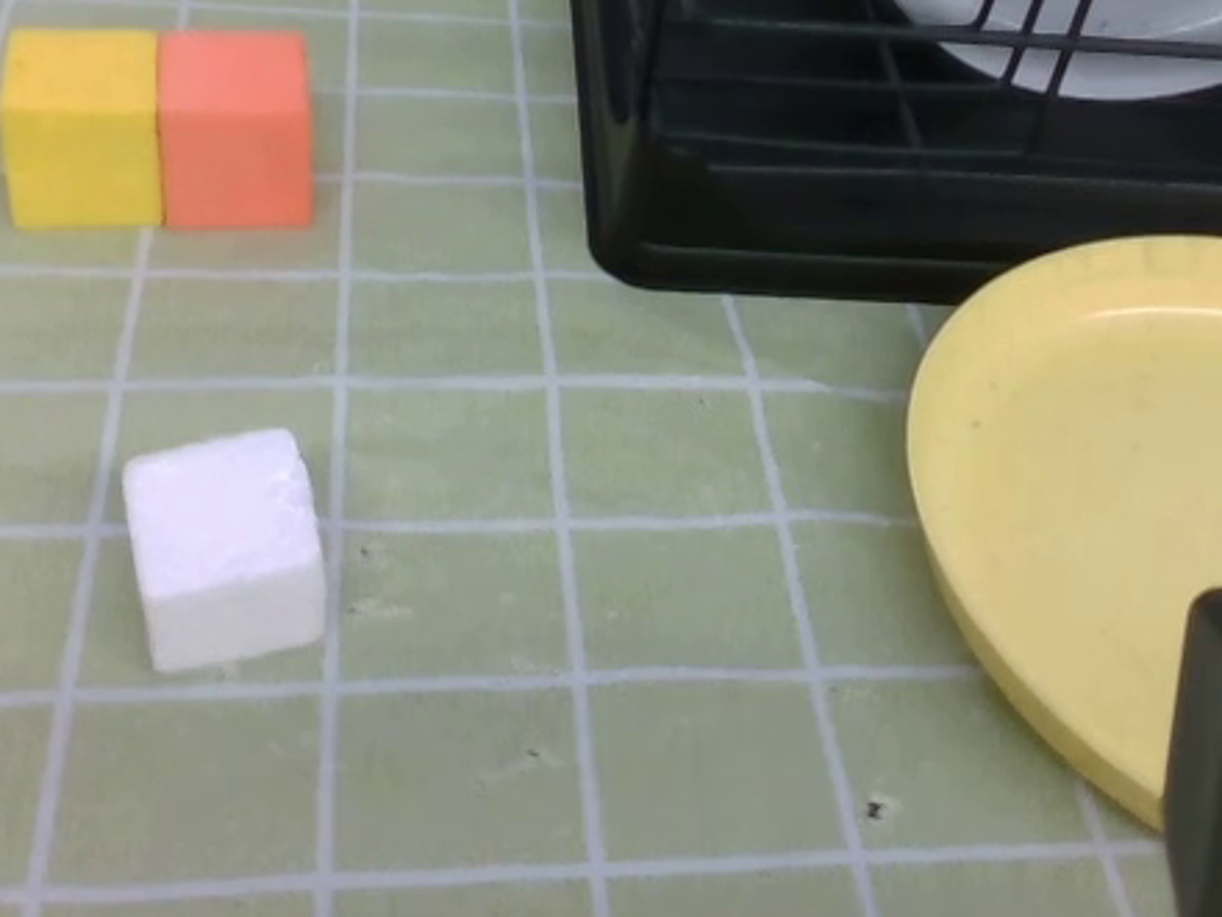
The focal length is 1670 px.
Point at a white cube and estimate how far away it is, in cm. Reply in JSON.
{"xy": [226, 551], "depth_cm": 34.1}
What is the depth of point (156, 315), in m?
0.432
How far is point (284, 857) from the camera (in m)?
0.321
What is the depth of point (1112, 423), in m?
0.448
